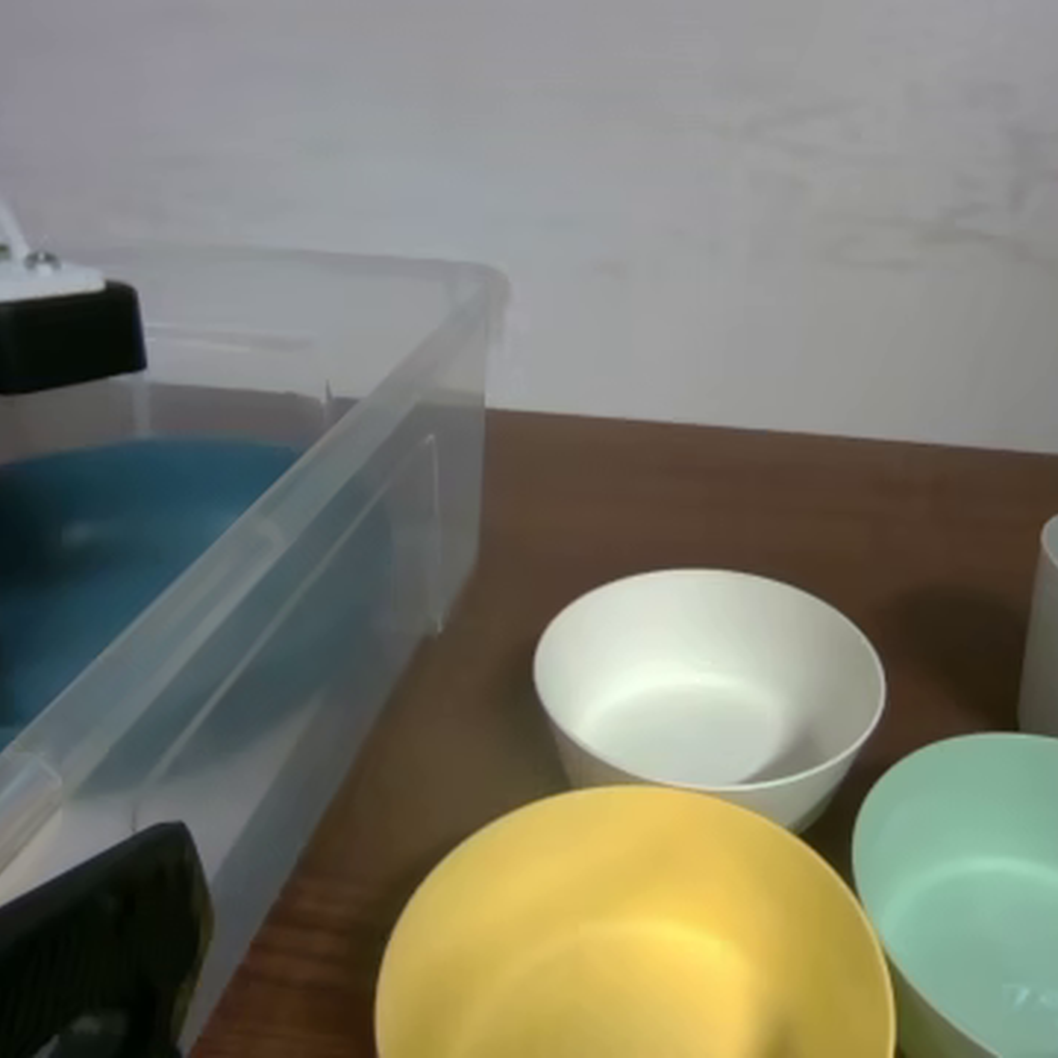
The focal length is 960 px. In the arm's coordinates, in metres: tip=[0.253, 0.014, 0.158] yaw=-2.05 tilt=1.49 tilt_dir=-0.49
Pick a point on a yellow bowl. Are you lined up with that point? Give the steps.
Yellow bowl: pixel (630, 927)
Going straight down, the gripper lands: below the picture
Error right in the picture ≈ -0.002 m
Error up in the picture ≈ 0.121 m
Picture right, in the arm's axes = (cos(yaw), sin(yaw)) = (cos(-2.05), sin(-2.05)) = (-0.461, -0.887)
Picture up, in the arm's axes = (-sin(yaw), cos(yaw)) = (0.887, -0.461)
Move = error right × picture right + error up × picture up = -0.002 × (-0.461, -0.887) + 0.121 × (0.887, -0.461) = (0.108, -0.054) m
Target = tip + move = (0.253, 0.014) + (0.108, -0.054) = (0.361, -0.040) m
Length of the move = √(0.108² + (-0.054)²) = 0.121 m
Lined up (within 0.02 m)? 0.121 ≥ 0.02, so no
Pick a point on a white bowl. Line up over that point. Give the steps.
White bowl: pixel (709, 674)
Going straight down, the gripper lands: below the picture
Error right in the picture ≈ 0.025 m
Error up in the picture ≈ 0.238 m
Picture right, in the arm's axes = (cos(yaw), sin(yaw)) = (cos(-2.05), sin(-2.05)) = (-0.461, -0.887)
Picture up, in the arm's axes = (-sin(yaw), cos(yaw)) = (0.887, -0.461)
Move = error right × picture right + error up × picture up = 0.025 × (-0.461, -0.887) + 0.238 × (0.887, -0.461) = (0.200, -0.132) m
Target = tip + move = (0.253, 0.014) + (0.200, -0.132) = (0.453, -0.118) m
Length of the move = √(0.200² + (-0.132)²) = 0.240 m
Lined up before the move (within 0.02 m)? 0.240 ≥ 0.02, so no
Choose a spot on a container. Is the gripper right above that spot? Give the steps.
Container: pixel (315, 348)
Going straight down, the gripper lands: below the picture
Error right in the picture ≈ -0.166 m
Error up in the picture ≈ 0.379 m
Picture right, in the arm's axes = (cos(yaw), sin(yaw)) = (cos(-2.05), sin(-2.05)) = (-0.461, -0.887)
Picture up, in the arm's axes = (-sin(yaw), cos(yaw)) = (0.887, -0.461)
Move = error right × picture right + error up × picture up = -0.166 × (-0.461, -0.887) + 0.379 × (0.887, -0.461) = (0.413, -0.027) m
Target = tip + move = (0.253, 0.014) + (0.413, -0.027) = (0.666, -0.013) m
Length of the move = √(0.413² + (-0.027)²) = 0.414 m
Lined up (within 0.02 m)? 0.414 ≥ 0.02, so no
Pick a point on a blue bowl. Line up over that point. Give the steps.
Blue bowl: pixel (89, 524)
Going straight down, the gripper lands: below the picture
Error right in the picture ≈ -0.242 m
Error up in the picture ≈ 0.289 m
Picture right, in the arm's axes = (cos(yaw), sin(yaw)) = (cos(-2.05), sin(-2.05)) = (-0.461, -0.887)
Picture up, in the arm's axes = (-sin(yaw), cos(yaw)) = (0.887, -0.461)
Move = error right × picture right + error up × picture up = -0.242 × (-0.461, -0.887) + 0.289 × (0.887, -0.461) = (0.368, 0.081) m
Target = tip + move = (0.253, 0.014) + (0.368, 0.081) = (0.621, 0.095) m
Length of the move = √(0.368² + 0.081²) = 0.377 m
Lined up before the move (within 0.02 m)? 0.377 ≥ 0.02, so no
